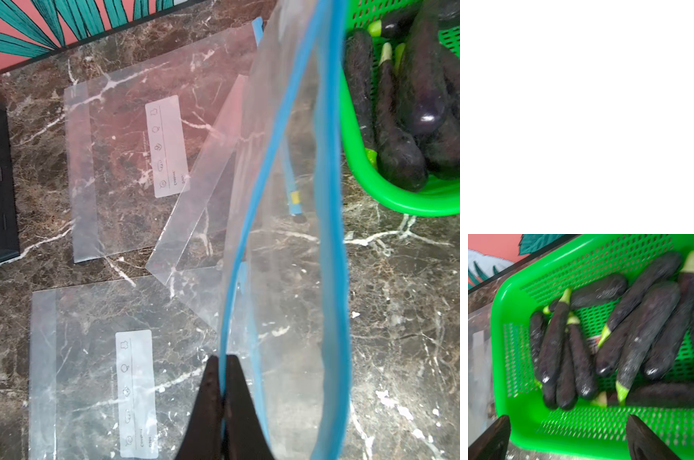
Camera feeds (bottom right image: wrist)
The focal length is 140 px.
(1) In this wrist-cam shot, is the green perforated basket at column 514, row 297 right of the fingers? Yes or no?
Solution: no
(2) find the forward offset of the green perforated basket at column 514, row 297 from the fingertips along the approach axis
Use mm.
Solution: 216 mm
